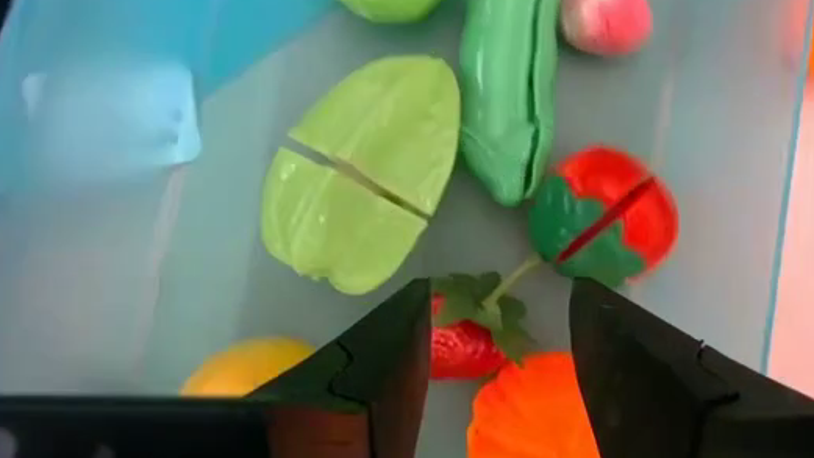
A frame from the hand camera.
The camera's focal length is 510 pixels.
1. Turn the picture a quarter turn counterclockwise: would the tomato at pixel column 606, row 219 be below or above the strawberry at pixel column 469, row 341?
above
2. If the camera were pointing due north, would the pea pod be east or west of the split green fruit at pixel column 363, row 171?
east
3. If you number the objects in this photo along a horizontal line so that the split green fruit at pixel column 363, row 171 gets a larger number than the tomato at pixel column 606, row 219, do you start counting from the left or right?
right
